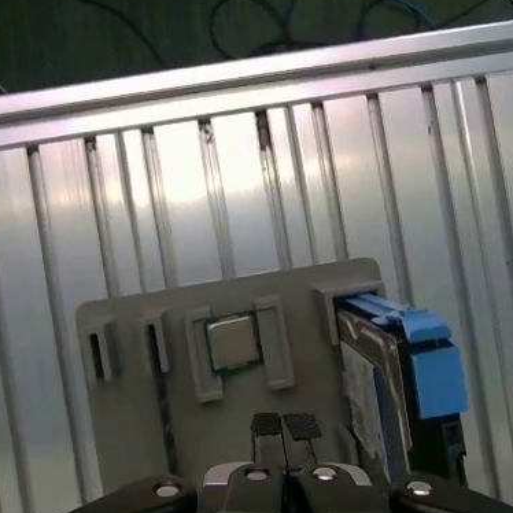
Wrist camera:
**In a depth map where nearer surfaces are rendered brighter, which of the small square chip at (229, 342) or the disk would appear brighter?
a: the small square chip
b: the disk**
b

**Judging sizes from this photo as if everything were the same distance away, would you underestimate or overestimate the size of the small square chip at (229, 342) relative to the disk?
a: underestimate
b: overestimate**
a

**Putting the small square chip at (229, 342) and the disk in a lunchbox without changing their sideways order in the image, on which side does the disk end up: left or right?
a: right
b: left**
a

**Seen through the back of a slide of this image, which side holds the holder at (128, 442), left or right?
a: left
b: right**
b

**Looking from the camera, where would a wedge on the disk stop it from drifting sideways into the small square chip at (229, 342), left or right?
a: left
b: right**
a

